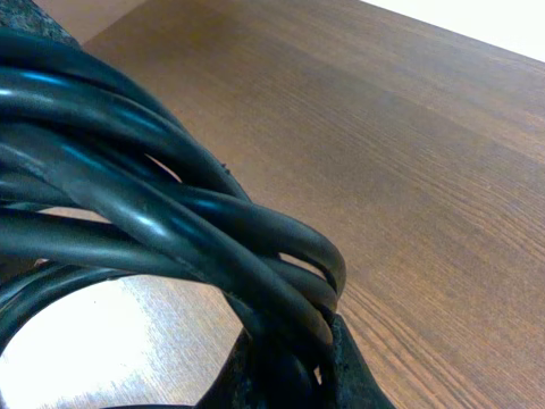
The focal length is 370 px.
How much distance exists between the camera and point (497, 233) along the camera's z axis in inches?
13.85

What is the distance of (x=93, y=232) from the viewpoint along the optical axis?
67mm

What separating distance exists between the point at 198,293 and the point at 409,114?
0.34 meters

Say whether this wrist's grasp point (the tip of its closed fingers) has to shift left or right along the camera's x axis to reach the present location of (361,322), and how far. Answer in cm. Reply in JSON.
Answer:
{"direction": "right", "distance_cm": 7.8}

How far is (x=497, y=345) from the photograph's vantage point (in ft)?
1.00

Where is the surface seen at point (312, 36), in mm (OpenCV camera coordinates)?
(67, -275, 599)

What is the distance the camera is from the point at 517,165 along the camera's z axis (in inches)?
15.07

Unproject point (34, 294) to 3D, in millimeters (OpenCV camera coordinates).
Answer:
(-64, 25, 106)

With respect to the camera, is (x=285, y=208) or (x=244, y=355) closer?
(x=244, y=355)

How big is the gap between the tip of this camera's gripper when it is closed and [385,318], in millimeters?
278

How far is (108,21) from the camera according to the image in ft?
2.61

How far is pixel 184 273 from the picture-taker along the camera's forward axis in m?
0.07

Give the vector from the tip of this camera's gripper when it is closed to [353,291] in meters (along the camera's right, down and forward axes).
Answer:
(0.074, 0.053, 0.271)

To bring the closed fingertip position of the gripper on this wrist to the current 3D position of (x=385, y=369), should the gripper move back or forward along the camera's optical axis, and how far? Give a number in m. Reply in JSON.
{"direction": "forward", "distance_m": 0.227}

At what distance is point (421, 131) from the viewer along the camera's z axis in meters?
0.44

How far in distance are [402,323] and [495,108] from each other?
11.42 inches

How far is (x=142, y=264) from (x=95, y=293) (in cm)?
44.2

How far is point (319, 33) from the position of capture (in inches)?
23.60

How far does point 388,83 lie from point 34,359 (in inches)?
21.67

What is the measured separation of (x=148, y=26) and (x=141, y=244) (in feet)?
2.68

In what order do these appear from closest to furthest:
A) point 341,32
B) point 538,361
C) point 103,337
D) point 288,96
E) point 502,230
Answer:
point 538,361
point 502,230
point 103,337
point 288,96
point 341,32

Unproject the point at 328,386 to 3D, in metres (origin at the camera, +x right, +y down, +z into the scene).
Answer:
(0.009, 0.030, 0.061)

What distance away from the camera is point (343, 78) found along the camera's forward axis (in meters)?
0.53

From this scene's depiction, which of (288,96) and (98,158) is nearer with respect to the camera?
(98,158)

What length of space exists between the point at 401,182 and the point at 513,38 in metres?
0.26

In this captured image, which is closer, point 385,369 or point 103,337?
point 385,369

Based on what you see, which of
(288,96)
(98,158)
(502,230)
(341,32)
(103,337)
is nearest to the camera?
(98,158)
